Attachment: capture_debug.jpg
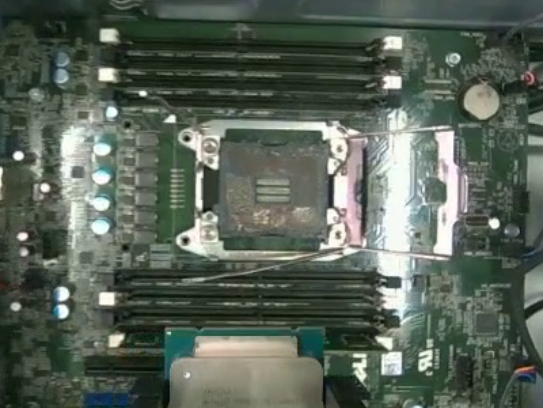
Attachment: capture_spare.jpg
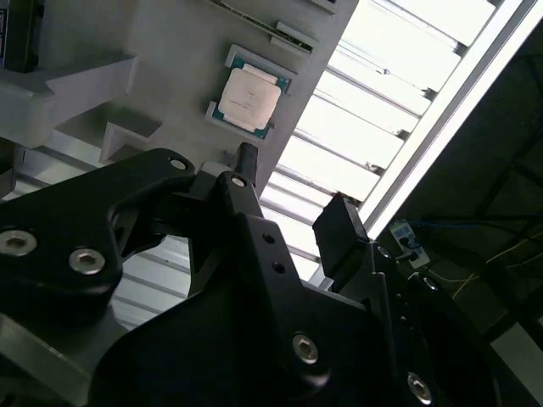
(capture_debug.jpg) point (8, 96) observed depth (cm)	27.9
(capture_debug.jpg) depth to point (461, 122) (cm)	31.3
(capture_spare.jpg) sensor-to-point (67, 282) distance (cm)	5.7
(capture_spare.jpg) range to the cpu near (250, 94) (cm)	26.9
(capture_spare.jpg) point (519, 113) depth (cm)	107.7
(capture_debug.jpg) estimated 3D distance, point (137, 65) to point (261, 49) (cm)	6.8
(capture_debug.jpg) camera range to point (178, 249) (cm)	29.3
